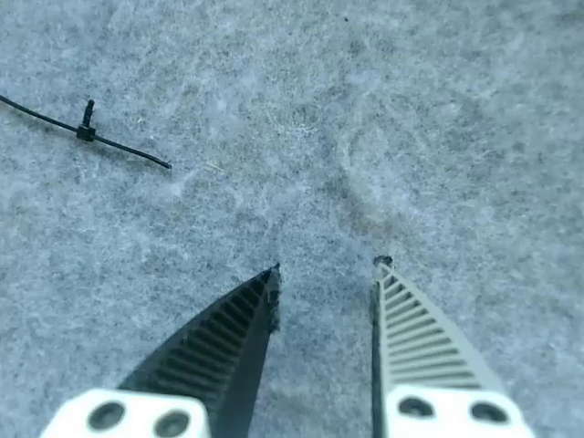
is the surface at column 363, row 78 closer than 20 cm to the camera
yep
Any idea how far the surface at column 363, row 78 is from the surface at column 168, row 177?
8.4 cm
Distance between the surface at column 546, row 209 and the surface at column 13, row 121 please
21.0 cm
In three-dimensional space, how far apart are the surface at column 64, row 271 and the surface at column 398, row 124?
14.1 cm
Along the viewing direction, how far away is the surface at column 328, row 268?
15.2 cm
From where this photo was taken, how far away is the surface at column 64, row 271?
16.3 cm
If I'm looking through this camera, how far away is the surface at column 398, row 124?
15.5 cm
does the surface at column 546, row 209 sit closer to the lens than the surface at column 13, row 121 does
yep
